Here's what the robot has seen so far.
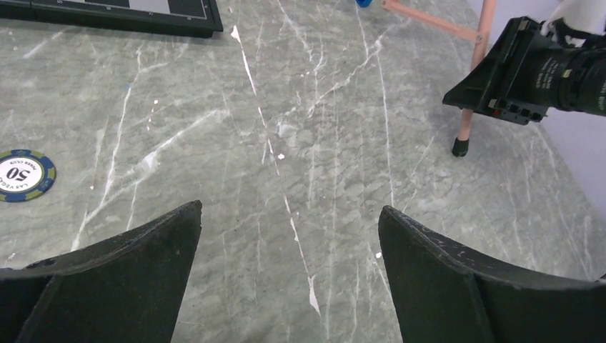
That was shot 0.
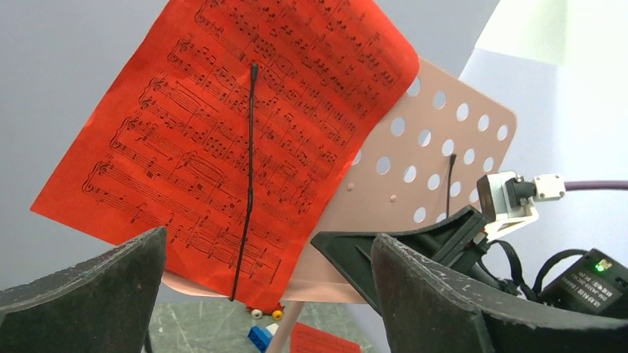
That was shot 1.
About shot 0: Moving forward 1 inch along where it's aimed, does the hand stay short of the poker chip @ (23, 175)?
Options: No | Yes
Yes
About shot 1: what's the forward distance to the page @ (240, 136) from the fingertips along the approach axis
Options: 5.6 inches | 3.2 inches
5.6 inches
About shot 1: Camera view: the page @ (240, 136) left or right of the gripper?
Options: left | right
left
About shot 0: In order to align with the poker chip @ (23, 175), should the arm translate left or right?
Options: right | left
left
